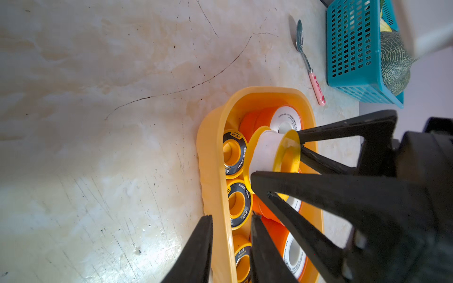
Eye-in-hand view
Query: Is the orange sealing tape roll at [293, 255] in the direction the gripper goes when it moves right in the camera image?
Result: yes
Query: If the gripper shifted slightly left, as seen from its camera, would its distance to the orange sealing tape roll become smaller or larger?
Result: larger
